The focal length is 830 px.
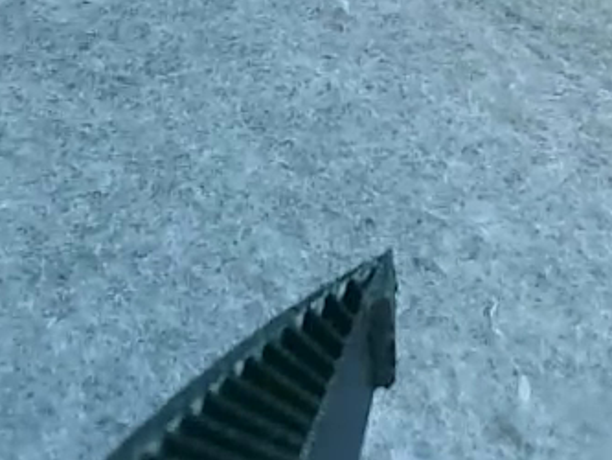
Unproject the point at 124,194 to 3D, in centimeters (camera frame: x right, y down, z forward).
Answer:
(-4.8, -1.0, 23.0)

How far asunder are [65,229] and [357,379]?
0.420 ft

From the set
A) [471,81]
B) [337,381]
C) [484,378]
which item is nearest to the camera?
[337,381]

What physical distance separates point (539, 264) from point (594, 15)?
0.091 meters

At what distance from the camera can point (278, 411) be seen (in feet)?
0.335

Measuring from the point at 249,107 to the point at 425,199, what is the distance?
58 mm

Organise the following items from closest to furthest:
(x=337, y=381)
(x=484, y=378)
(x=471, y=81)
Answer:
(x=337, y=381), (x=484, y=378), (x=471, y=81)

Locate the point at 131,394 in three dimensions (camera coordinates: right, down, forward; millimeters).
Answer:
(-40, 38, 206)

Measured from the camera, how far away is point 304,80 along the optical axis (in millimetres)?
245

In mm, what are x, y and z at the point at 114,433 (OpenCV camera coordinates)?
(-43, 45, 203)

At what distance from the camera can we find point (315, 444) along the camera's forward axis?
10.0cm

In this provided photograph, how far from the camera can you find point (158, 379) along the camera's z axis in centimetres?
20.8

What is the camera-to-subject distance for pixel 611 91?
0.240 m

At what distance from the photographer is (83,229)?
0.739 feet

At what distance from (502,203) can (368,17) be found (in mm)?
75

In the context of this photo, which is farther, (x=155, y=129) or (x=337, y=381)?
(x=155, y=129)

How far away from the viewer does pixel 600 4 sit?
25.5cm

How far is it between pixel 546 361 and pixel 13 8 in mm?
185

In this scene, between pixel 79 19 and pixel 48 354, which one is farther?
pixel 79 19

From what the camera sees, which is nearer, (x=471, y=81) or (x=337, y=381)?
(x=337, y=381)

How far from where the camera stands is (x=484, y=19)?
0.832 ft

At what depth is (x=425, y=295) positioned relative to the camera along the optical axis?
0.214m

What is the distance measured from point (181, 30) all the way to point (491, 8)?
3.81 inches
